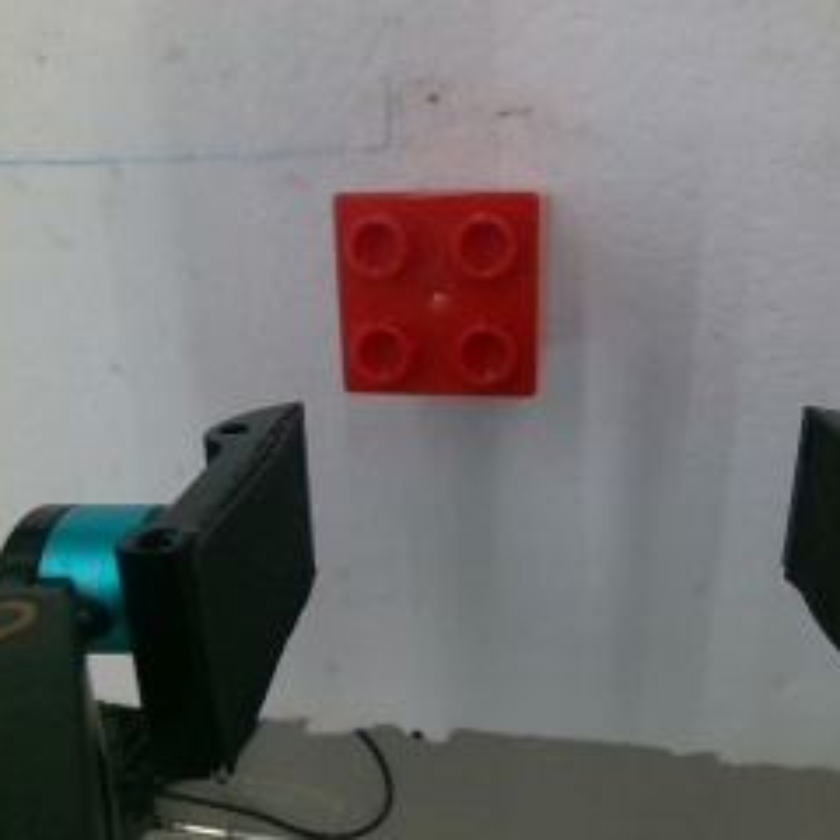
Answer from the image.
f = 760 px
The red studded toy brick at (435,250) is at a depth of 114 mm.
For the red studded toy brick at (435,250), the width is 30 mm.
